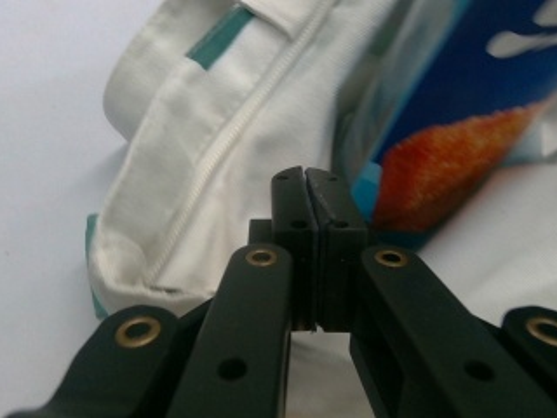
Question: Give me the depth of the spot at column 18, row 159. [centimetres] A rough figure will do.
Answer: 20 cm

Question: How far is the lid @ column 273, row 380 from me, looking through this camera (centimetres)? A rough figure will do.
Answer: I can't see the lid here.

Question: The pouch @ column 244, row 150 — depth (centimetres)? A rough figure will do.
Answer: 13 cm

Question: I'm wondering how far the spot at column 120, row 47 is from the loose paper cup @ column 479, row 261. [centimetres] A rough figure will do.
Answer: This photo doesn't show any loose paper cup.

